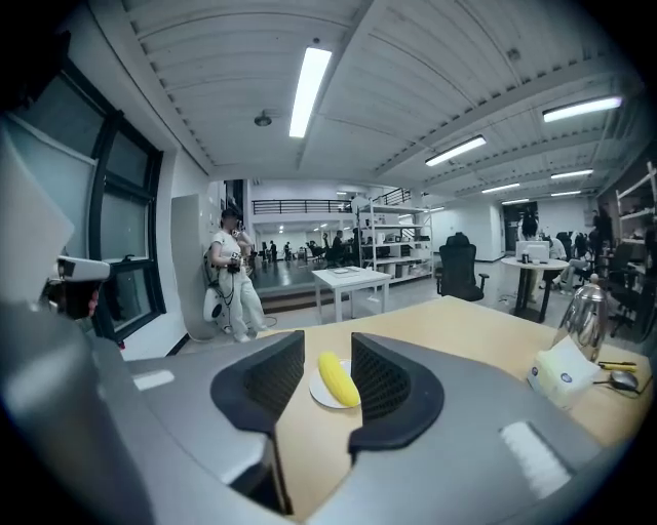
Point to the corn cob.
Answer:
(338,379)

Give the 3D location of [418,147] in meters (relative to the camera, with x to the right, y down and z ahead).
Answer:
(1.591, -1.964, 2.230)

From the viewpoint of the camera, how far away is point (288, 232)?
5.034m

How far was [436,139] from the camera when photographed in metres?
1.871

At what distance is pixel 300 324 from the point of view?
2065 millimetres

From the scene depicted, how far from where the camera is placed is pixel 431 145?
2006 millimetres

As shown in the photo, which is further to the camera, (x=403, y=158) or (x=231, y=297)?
(x=403, y=158)

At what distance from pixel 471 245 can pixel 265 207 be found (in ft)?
16.891

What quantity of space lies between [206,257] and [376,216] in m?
3.131

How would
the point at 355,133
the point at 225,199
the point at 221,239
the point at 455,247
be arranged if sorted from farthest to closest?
the point at 225,199
the point at 355,133
the point at 455,247
the point at 221,239

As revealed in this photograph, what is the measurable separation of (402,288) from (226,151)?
4.499m

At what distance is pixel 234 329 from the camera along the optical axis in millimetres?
1559

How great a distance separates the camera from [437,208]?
4331 millimetres

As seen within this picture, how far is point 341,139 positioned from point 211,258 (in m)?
2.619

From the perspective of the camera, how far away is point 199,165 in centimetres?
206.4

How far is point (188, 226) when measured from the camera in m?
1.474

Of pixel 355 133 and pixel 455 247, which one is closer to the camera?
pixel 455 247

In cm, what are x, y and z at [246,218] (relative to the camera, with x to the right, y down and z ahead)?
(-261.5, -116.3, 446.1)
